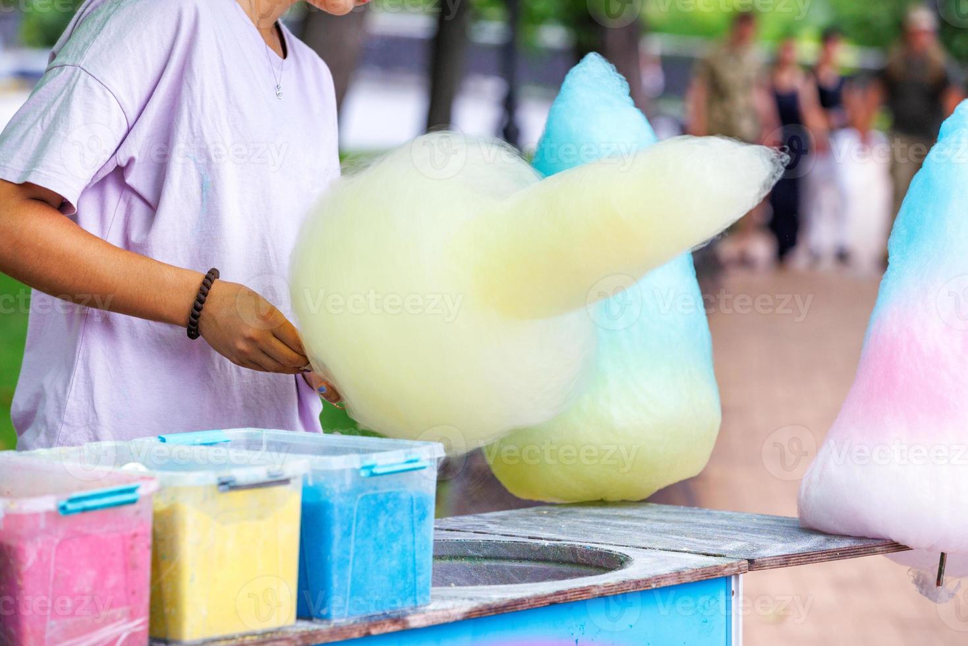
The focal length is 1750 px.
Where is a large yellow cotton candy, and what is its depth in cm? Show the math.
Pixel: (493, 273)
Edges: (307, 351), (775, 157)
Span in the image = sqrt((775 - 307)^2 + (351 - 157)^2) = 507 px
Real span ≈ 40.0 cm
Distance = focal length * real span / span in the image = 1750 * 40.0 / 507 = 138.1 cm
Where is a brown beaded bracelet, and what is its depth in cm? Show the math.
Pixel: (200, 303)
Edges: (189, 337), (213, 267)
Span in the image = sqrt((213 - 189)^2 + (337 - 267)^2) = 74 px
Real span ≈ 6.0 cm
Distance = focal length * real span / span in the image = 1750 * 6.0 / 74 = 141.9 cm
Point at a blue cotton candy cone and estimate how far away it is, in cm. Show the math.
Pixel: (635, 340)
Edges: (600, 57), (623, 499)
Span in the image = sqrt((623 - 600)^2 + (499 - 57)^2) = 443 px
Real span ≈ 45.0 cm
Distance = focal length * real span / span in the image = 1750 * 45.0 / 443 = 177.8 cm
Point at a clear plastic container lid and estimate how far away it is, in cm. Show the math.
Pixel: (315, 449)
Edges: (138, 440), (439, 457)
Span in the image = sqrt((439 - 138)^2 + (457 - 440)^2) = 301 px
Real span ≈ 23.8 cm
Distance = focal length * real span / span in the image = 1750 * 23.8 / 301 = 138.4 cm
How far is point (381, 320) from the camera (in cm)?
138.6
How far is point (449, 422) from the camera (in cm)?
143.5
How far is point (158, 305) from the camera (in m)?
1.434
